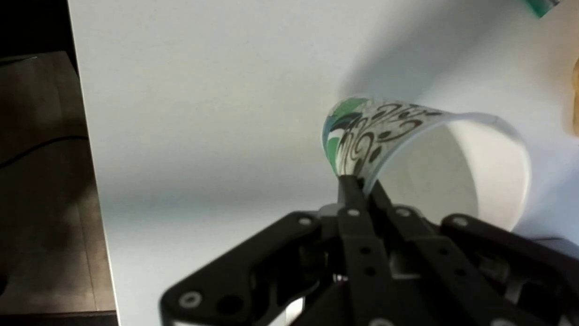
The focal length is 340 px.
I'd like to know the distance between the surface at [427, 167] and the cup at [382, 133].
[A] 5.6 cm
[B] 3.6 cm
A
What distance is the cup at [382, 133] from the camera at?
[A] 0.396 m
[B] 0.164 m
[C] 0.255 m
B
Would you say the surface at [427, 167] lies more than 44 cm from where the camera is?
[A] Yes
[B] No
B
